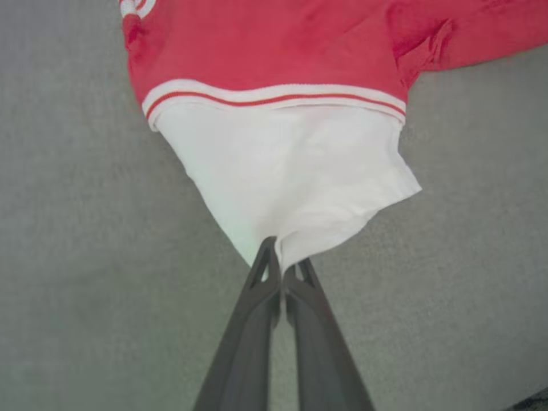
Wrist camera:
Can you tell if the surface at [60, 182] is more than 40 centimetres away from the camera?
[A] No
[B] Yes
A

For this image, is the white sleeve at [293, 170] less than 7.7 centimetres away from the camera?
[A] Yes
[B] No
B

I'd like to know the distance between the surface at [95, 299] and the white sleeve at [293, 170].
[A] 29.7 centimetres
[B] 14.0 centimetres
B

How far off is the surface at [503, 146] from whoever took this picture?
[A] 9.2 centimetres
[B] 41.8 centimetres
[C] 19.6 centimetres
C

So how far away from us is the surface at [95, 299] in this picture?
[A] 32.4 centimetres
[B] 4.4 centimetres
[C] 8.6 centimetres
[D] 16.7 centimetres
D

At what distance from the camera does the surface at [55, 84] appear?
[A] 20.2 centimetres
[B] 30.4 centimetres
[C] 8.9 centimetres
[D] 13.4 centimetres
A

